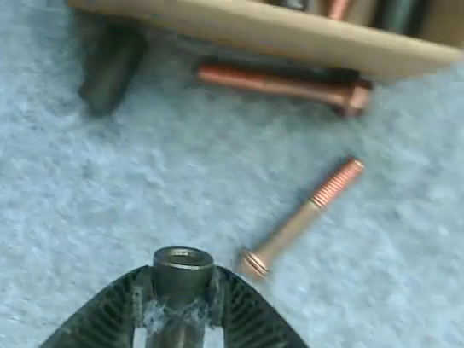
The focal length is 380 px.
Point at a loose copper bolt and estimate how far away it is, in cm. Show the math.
Pixel: (301, 217)
Opposite edges: (244, 273), (354, 158)
Size in pixels = sqrt((354 - 244)^2 + (273 - 158)^2) = 159 px
Real size: about 7.3 cm
Depth = focal length * real size / size in pixels = 380 * 7.3 / 159 = 17.4 cm
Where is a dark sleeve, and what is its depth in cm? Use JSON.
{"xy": [181, 263], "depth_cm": 11.3}
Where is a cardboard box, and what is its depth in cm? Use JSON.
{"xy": [260, 29], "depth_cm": 13.4}
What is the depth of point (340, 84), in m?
0.164
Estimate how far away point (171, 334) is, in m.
0.112
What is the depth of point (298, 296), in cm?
19.5
